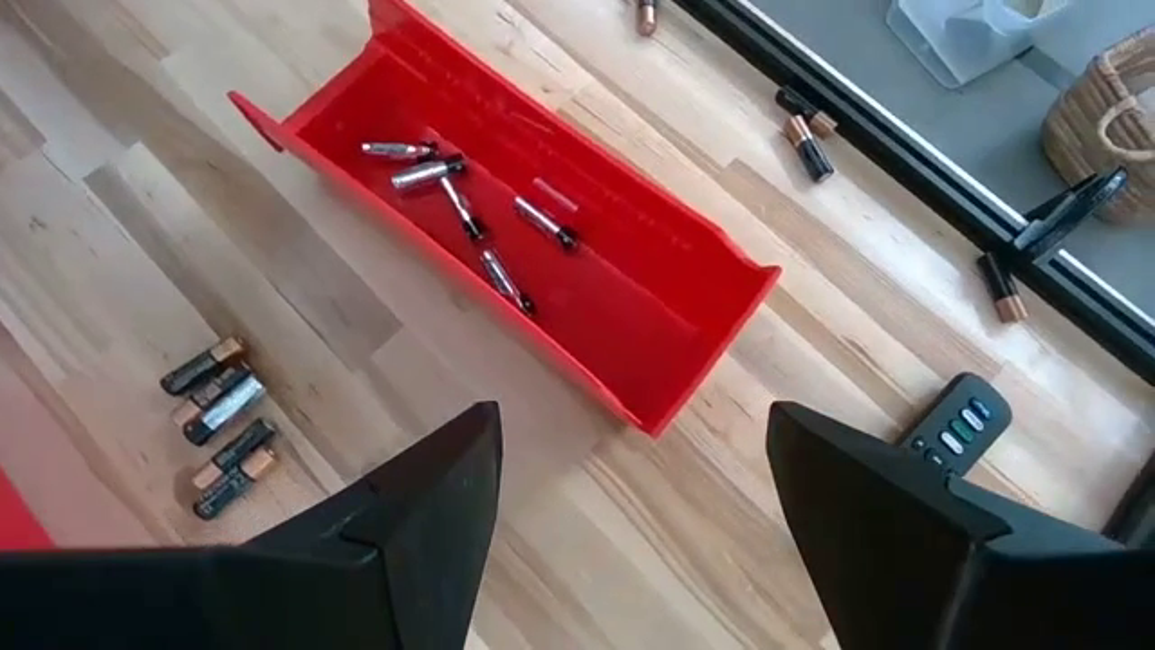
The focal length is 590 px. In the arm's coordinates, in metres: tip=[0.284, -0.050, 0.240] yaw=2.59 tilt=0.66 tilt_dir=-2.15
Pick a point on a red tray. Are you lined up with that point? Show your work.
Red tray: at (646, 298)
Where the gripper would land if lowered vertically: (598, 483)
Gap right in the picture: about 0.031 m
Gap up in the picture: about 0.115 m
Picture right, in the arm's axes = (cos(yaw), sin(yaw)) = (cos(2.59), sin(2.59)) = (-0.852, 0.524)
Picture up, in the arm's axes = (-sin(yaw), cos(yaw)) = (-0.524, -0.852)
Move = gap right * picture right + gap up * picture up = 0.031 * (-0.852, 0.524) + 0.115 * (-0.524, -0.852) = (-0.087, -0.082) m
New position = tip + move = (0.284, -0.050) + (-0.087, -0.082) = (0.197, -0.132) m
Length of the move = sqrt((-0.087)^2 + (-0.082)^2) = 0.120 m
Lined up (within 0.02 m)? 0.120 >= 0.02, so no
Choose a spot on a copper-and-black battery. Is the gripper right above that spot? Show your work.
Copper-and-black battery: at (258, 434)
Where the gripper would land if lowered vertically: (598, 483)
Gap right in the picture: about -0.198 m
Gap up in the picture: about 0.026 m
Picture right, in the arm's axes = (cos(yaw), sin(yaw)) = (cos(2.59), sin(2.59)) = (-0.852, 0.524)
Picture up, in the arm's axes = (-sin(yaw), cos(yaw)) = (-0.524, -0.852)
Move = gap right * picture right + gap up * picture up = -0.198 * (-0.852, 0.524) + 0.026 * (-0.524, -0.852) = (0.155, -0.126) m
New position = tip + move = (0.284, -0.050) + (0.155, -0.126) = (0.439, -0.176) m
Length of the move = sqrt(0.155^2 + (-0.126)^2) = 0.200 m
Lined up (within 0.02 m)? 0.200 >= 0.02, so no
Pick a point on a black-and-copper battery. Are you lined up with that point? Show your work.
Black-and-copper battery: at (177, 381)
Where the gripper would land if lowered vertically: (598, 483)
Gap right in the picture: about -0.248 m
Gap up in the picture: about 0.055 m
Picture right, in the arm's axes = (cos(yaw), sin(yaw)) = (cos(2.59), sin(2.59)) = (-0.852, 0.524)
Picture up, in the arm's axes = (-sin(yaw), cos(yaw)) = (-0.524, -0.852)
Move = gap right * picture right + gap up * picture up = -0.248 * (-0.852, 0.524) + 0.055 * (-0.524, -0.852) = (0.182, -0.177) m
New position = tip + move = (0.284, -0.050) + (0.182, -0.177) = (0.466, -0.227) m
Length of the move = sqrt(0.182^2 + (-0.177)^2) = 0.254 m
Lined up (within 0.02 m)? 0.254 >= 0.02, so no
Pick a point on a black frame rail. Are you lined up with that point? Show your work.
Black frame rail: at (1112, 322)
Where the gripper would land if lowered vertically: (598, 483)
Gap right in the picture: about 0.334 m
Gap up in the picture: about 0.101 m
Picture right, in the arm's axes = (cos(yaw), sin(yaw)) = (cos(2.59), sin(2.59)) = (-0.852, 0.524)
Picture up, in the arm's axes = (-sin(yaw), cos(yaw)) = (-0.524, -0.852)
Move = gap right * picture right + gap up * picture up = 0.334 * (-0.852, 0.524) + 0.101 * (-0.524, -0.852) = (-0.337, 0.089) m
New position = tip + move = (0.284, -0.050) + (-0.337, 0.089) = (-0.053, 0.039) m
Length of the move = sqrt((-0.337)^2 + 0.089^2) = 0.349 m
Lined up (within 0.02 m)? 0.349 >= 0.02, so no
